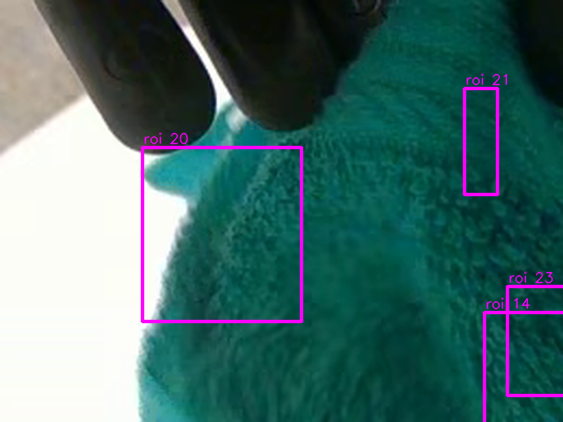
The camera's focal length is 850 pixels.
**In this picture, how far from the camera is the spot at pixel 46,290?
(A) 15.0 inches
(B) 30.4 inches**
(A) 15.0 inches

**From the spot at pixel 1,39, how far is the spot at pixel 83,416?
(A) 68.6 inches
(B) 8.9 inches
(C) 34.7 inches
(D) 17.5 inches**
(D) 17.5 inches

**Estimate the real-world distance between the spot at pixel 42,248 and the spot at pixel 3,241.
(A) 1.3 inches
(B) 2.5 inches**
(B) 2.5 inches

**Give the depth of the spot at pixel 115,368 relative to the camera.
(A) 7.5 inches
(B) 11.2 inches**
(B) 11.2 inches

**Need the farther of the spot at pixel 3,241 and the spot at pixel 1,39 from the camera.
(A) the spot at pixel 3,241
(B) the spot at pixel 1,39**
(B) the spot at pixel 1,39

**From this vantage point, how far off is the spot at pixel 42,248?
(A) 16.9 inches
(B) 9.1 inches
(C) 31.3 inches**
(A) 16.9 inches

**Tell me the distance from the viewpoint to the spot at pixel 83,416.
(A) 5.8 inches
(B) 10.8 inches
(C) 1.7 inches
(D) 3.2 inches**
(B) 10.8 inches

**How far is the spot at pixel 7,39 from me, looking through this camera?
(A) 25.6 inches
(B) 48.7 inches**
(A) 25.6 inches

